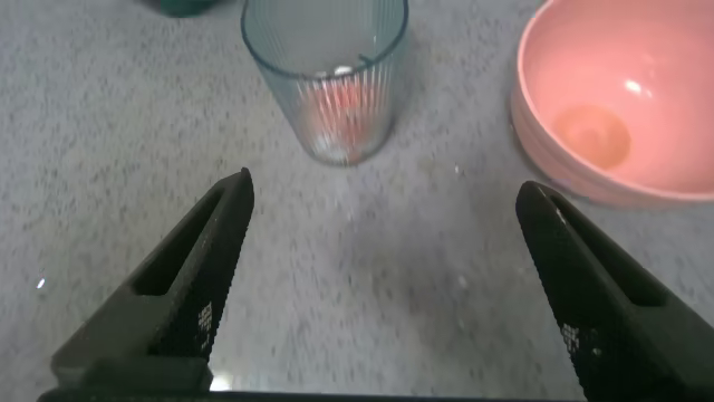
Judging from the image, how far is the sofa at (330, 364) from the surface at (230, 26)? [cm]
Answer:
sofa not found
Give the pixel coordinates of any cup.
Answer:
(325, 77)
